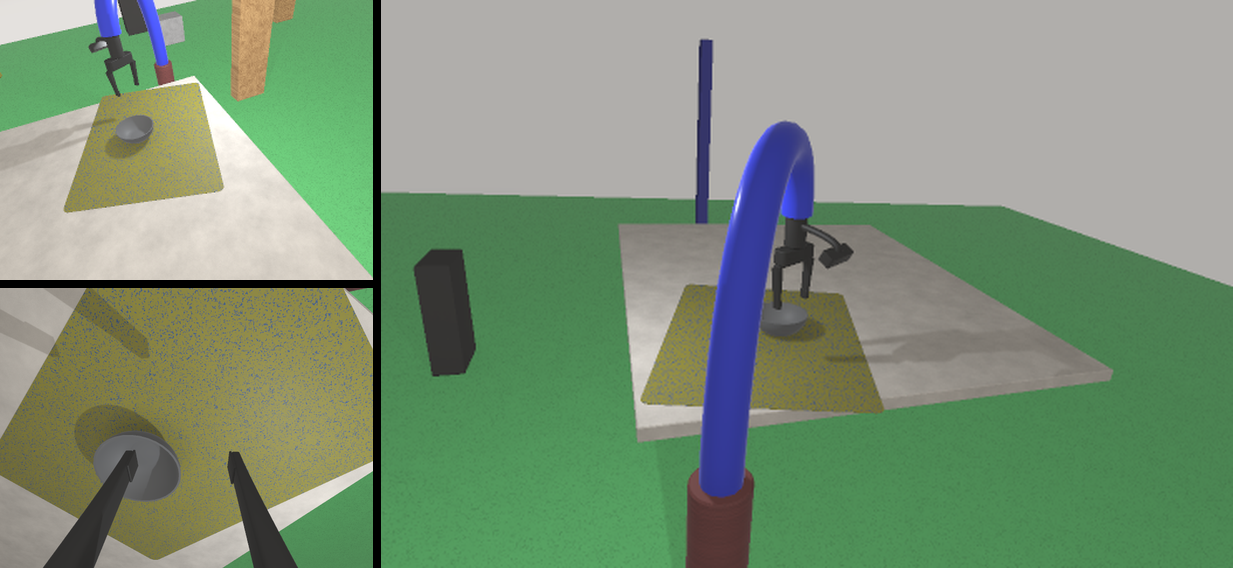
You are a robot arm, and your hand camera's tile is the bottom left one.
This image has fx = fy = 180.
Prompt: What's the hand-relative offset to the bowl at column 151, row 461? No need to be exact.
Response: Left: 60 mm / down: 105 mm / forward: 117 mm

